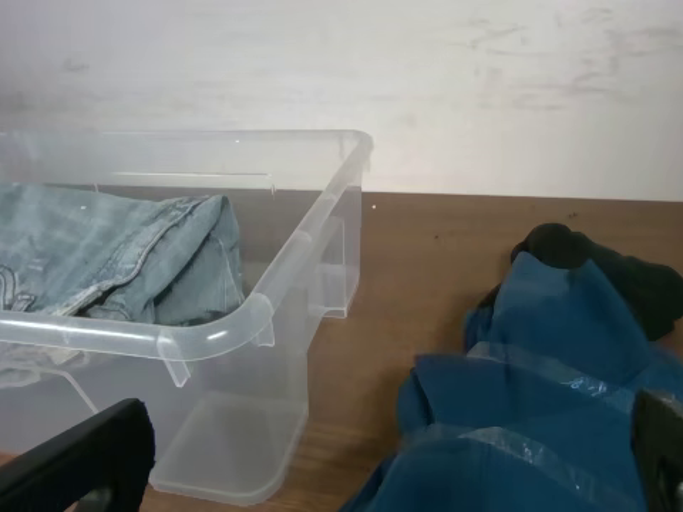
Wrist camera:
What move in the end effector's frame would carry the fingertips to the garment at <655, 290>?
right 21.5 cm / down 10.0 cm / forward 23.7 cm
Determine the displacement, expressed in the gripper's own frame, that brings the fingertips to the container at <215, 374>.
left 6.9 cm / down 6.0 cm / forward 8.9 cm
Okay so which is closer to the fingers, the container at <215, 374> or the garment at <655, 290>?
the container
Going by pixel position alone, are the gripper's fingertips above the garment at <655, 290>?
no
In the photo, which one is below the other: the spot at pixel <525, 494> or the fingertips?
the spot at pixel <525, 494>
